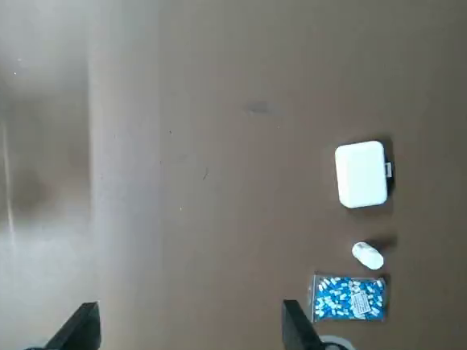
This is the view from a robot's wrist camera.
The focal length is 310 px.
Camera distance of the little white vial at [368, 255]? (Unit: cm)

Somewhere near 52.6 cm.

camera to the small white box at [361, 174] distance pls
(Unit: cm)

Around 51.7 cm.

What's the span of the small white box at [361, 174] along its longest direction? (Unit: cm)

It measures roughly 10.5 cm.

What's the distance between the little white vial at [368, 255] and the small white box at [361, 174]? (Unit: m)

About 0.139 m.

